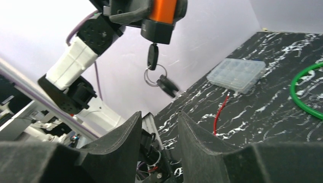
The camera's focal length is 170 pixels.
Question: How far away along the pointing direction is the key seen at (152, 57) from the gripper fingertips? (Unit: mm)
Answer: Something like 38 millimeters.

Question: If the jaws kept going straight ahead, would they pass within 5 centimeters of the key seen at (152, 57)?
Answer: yes

